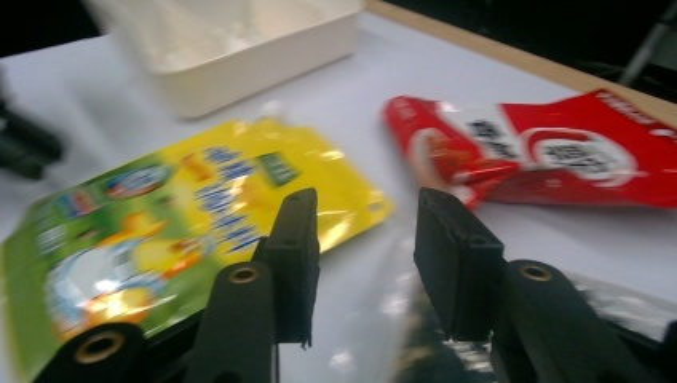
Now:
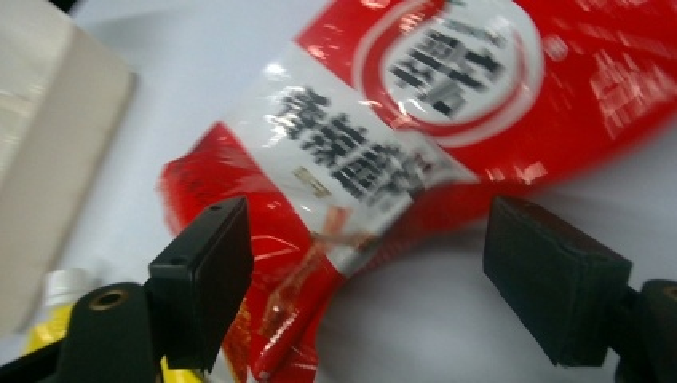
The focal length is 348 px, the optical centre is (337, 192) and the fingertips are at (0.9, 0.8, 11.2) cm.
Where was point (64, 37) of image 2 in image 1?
[347, 13]
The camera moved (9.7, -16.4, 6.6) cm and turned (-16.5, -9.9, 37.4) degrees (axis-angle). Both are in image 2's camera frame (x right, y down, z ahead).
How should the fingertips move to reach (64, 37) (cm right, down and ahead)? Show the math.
Match in image 1: (347, 13)
Lens distortion: small
Without the rotation = (347, 13) rotated by (16.5, 9.9, -37.4) degrees = (241, -110)
Parallax in x = 241 - 64 = 177 px
Pixels from centre = 241 - 337 = -96 px
Depth = (focal length × move right - pixels from centre × move ahead) / parallax = (348 × 9.7 - (-96) × 6.6) / 177 = (3375.6 - (-633.6)) / 177 = 4009.2 / 177 = 22.7 cm
Right of the camera ≈ -18.0 cm
Down from the camera ≈ -10.3 cm
Offset = (right, down, depth) - fingertips = (-18.0, -10.3, 22.7) - (0.9, 0.8, 11.2) = (-18.9, -11.1, 11.5) cm
Between the fingers? no
